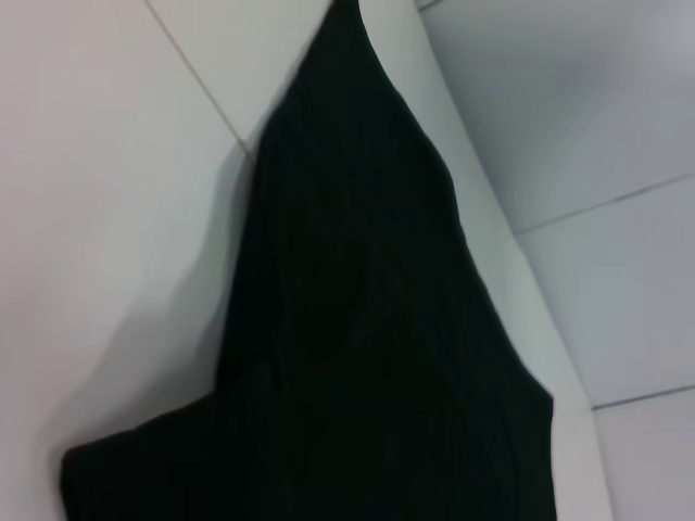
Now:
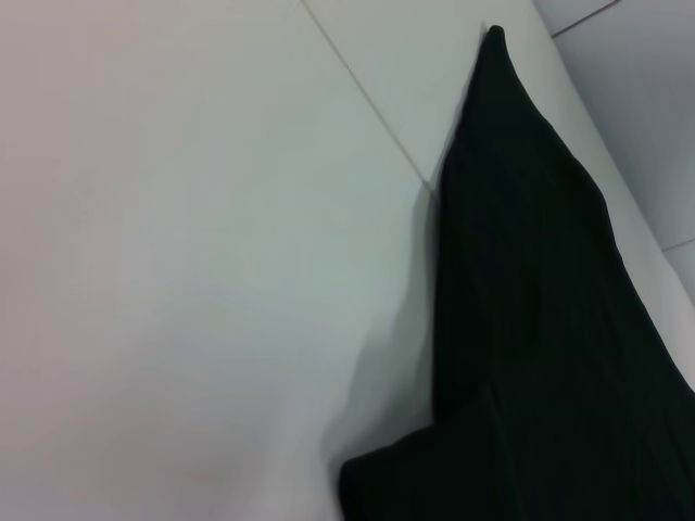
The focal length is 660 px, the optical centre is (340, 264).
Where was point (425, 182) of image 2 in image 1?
[240, 141]
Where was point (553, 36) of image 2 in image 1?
[420, 9]
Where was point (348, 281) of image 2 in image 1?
[114, 241]
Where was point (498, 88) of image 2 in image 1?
[346, 52]
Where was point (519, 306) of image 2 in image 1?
[341, 278]
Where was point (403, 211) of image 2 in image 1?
[206, 168]
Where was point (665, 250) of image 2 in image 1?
[515, 231]
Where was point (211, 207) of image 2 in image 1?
out of view
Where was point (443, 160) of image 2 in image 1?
[268, 119]
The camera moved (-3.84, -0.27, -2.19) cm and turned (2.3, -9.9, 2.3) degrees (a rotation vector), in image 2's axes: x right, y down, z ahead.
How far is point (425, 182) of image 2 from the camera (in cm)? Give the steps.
Same point in image 1: (240, 141)
Lens distortion: small
With the camera's turn undone = (240, 141) rotated by (-2.3, 9.9, -2.3) degrees = (351, 171)
Shift in x = 351 - 425 = -74 px
Pixels from centre = 351 - 340 = 11 px
Depth = (focal length × move right - pixels from centre × move ahead) / shift = (660 × (-3.84) - 11 × (-2.19)) / (-74) = (-2534.4 - (-24.09)) / (-74) = -2510.31 / (-74) = 33.9 cm
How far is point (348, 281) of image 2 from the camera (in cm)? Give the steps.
Same point in image 1: (114, 241)
Lens distortion: small
With the camera's turn undone = (114, 241) rotated by (-2.3, 9.9, -2.3) degrees = (235, 274)
Shift in x = 235 - 348 = -113 px
Pixels from centre = 235 - 340 = -105 px
Depth = (focal length × move right - pixels from centre × move ahead) / shift = (660 × (-3.84) - (-105) × (-2.19)) / (-113) = (-2534.4 - 229.95) / (-113) = -2764.35 / (-113) = 24.5 cm
